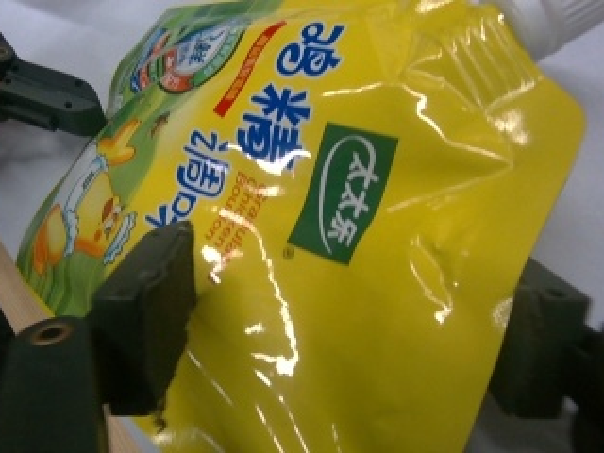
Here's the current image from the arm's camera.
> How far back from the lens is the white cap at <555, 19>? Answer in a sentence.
It's 101 mm away.
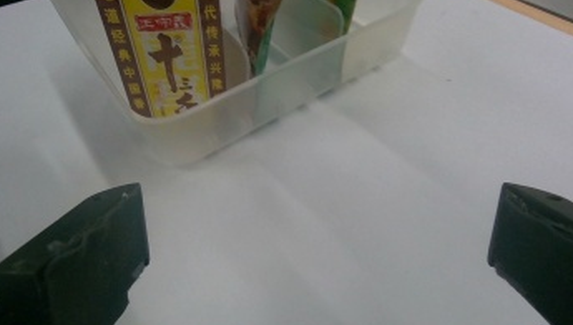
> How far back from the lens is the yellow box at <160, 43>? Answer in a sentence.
It's 195 mm away.
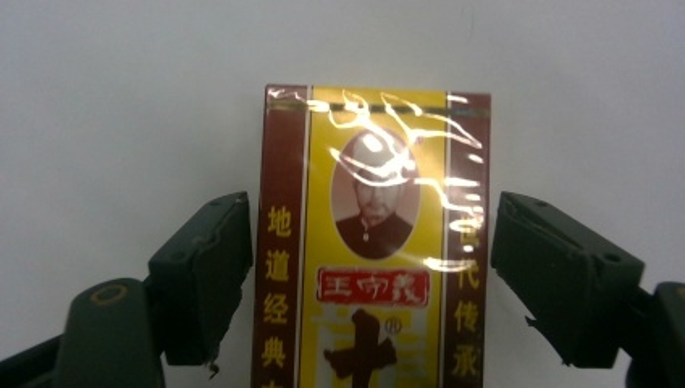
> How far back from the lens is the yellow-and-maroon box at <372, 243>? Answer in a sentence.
It's 79 mm away.
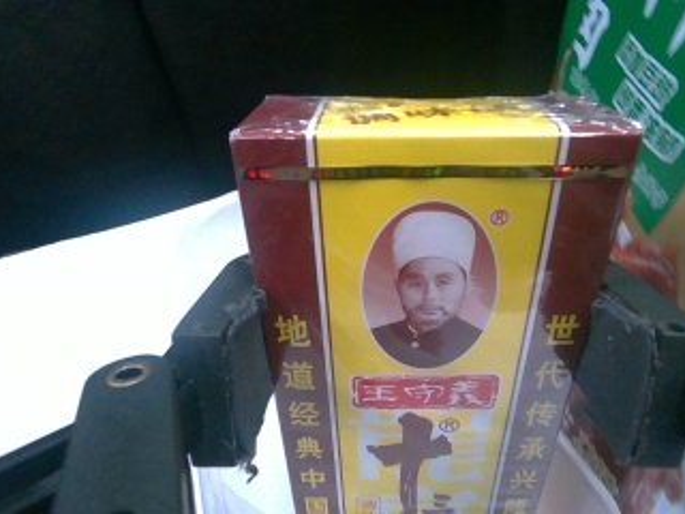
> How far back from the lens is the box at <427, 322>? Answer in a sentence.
It's 82 mm away.
